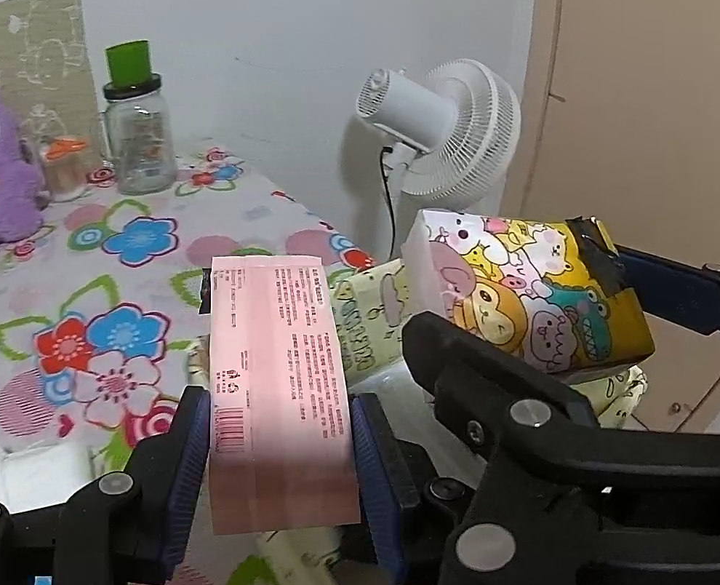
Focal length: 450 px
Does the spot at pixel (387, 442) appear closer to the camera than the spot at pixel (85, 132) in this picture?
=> Yep.
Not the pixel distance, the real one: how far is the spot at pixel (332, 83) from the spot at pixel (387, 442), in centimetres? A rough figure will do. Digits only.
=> 77
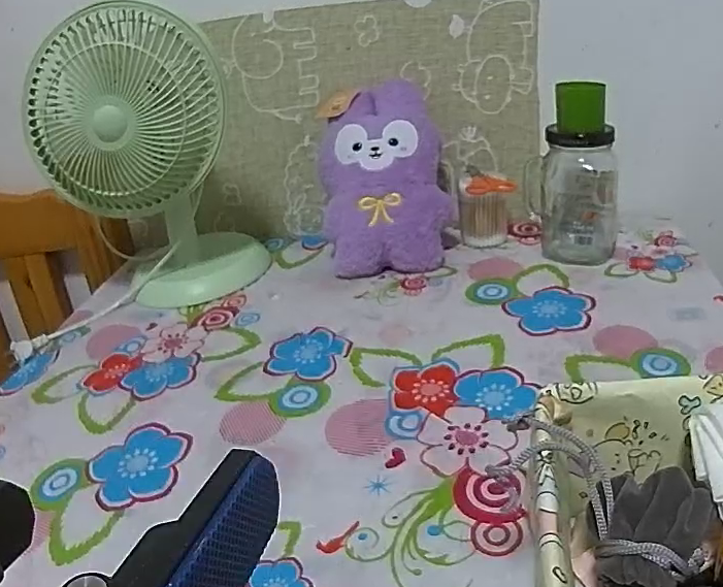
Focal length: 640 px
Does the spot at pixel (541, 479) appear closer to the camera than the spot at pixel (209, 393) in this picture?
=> Yep.
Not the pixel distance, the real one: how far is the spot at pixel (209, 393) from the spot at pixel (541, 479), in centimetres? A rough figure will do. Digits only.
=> 34
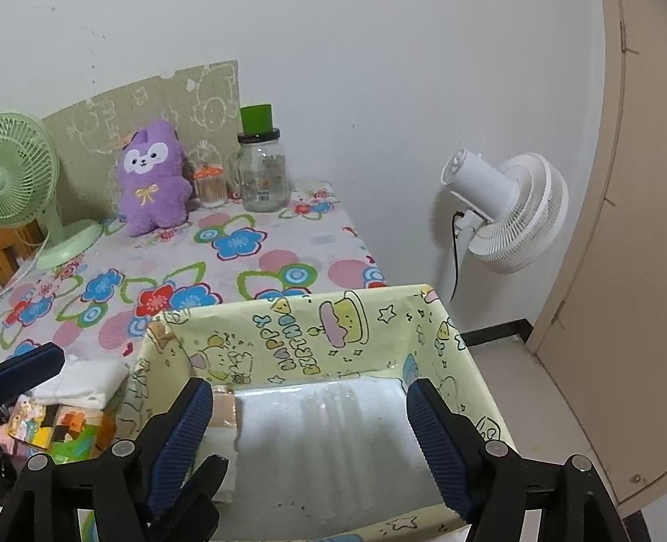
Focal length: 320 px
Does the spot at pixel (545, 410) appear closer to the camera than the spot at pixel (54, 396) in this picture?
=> Nope.
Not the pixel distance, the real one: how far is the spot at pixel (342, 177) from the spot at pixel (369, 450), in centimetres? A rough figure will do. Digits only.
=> 59
